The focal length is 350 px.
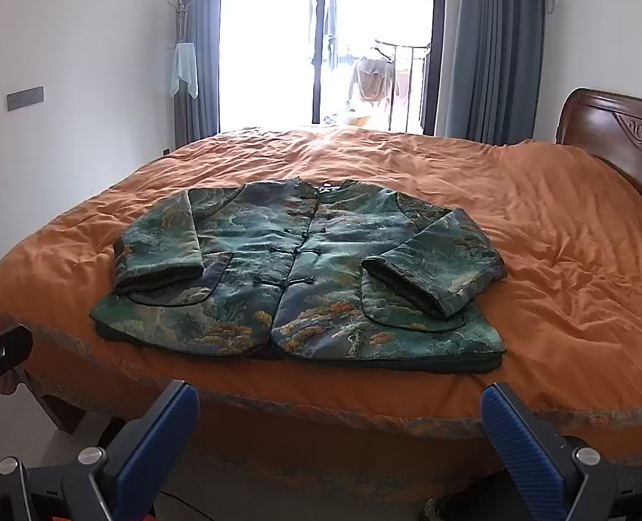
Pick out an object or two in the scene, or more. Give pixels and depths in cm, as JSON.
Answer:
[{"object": "jacket", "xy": [299, 280], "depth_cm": 47.1}]

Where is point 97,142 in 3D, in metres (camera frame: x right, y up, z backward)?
(-1.408, 0.759, -1.734)

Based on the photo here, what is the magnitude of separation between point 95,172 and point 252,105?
1.696 m

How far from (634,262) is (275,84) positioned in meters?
3.091

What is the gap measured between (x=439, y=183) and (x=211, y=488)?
106.0 cm

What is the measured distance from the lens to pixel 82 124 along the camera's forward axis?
5.117 ft

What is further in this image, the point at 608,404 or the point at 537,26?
the point at 537,26

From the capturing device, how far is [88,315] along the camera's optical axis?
0.433 meters

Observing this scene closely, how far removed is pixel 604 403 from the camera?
12.03 inches

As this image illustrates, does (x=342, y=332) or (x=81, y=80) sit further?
(x=81, y=80)

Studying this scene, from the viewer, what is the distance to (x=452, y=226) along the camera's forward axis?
0.611 metres

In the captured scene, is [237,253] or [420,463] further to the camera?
[237,253]

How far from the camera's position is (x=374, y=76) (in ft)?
9.298

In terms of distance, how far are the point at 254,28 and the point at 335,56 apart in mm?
813

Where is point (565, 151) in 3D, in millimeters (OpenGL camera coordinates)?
(1080, 509, -1194)

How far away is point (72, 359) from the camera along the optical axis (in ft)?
1.449

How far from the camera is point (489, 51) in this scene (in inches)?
88.83

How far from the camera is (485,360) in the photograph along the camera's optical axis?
0.355m
